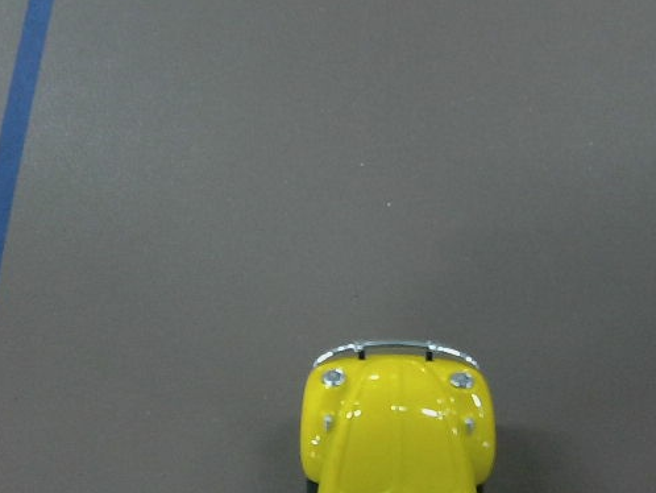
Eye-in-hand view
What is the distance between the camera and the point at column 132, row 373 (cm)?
It's roughly 20.7 cm from the lens.

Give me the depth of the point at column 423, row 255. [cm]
Roughly 20.8 cm from the viewpoint.

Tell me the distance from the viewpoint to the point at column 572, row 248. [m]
The camera is 0.205 m from the point at column 572, row 248.

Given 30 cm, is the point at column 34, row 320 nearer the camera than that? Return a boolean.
true

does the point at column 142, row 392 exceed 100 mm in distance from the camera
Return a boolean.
true

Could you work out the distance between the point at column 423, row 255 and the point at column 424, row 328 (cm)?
Around 2.5 cm, point to point.

